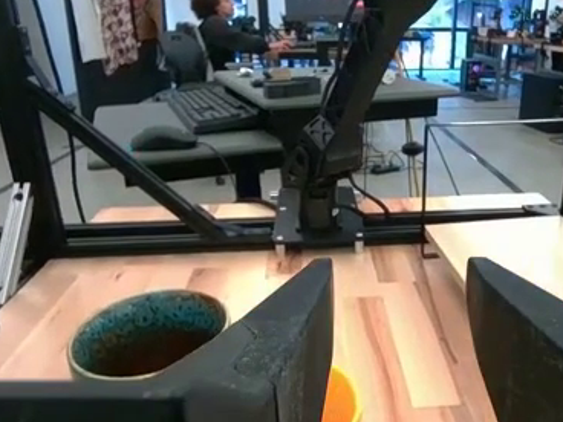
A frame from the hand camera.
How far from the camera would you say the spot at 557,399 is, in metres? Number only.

0.064

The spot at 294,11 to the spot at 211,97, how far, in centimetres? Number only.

35.8

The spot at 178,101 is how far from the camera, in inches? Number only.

49.8

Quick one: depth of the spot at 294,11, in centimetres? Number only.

137.6

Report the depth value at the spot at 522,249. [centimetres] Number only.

55.9

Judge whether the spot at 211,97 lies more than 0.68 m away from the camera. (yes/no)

yes

